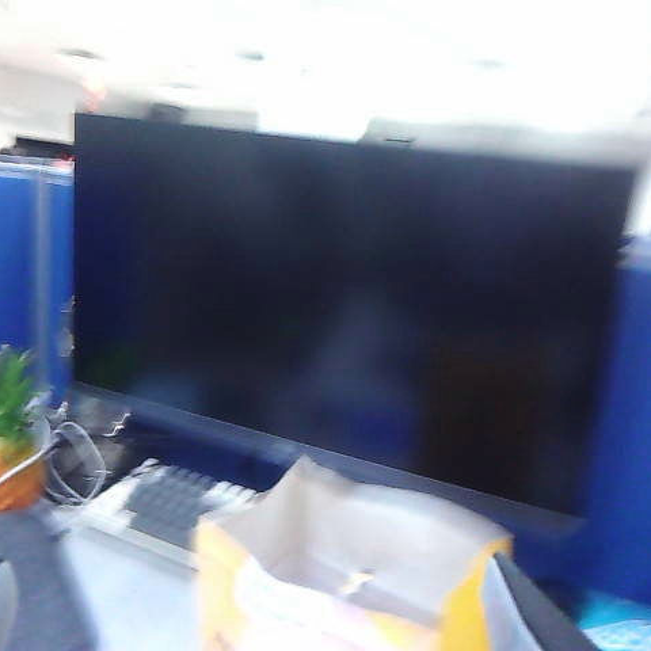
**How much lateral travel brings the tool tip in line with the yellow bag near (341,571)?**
right by 2.7 cm

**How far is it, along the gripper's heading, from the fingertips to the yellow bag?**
roughly 20.4 cm

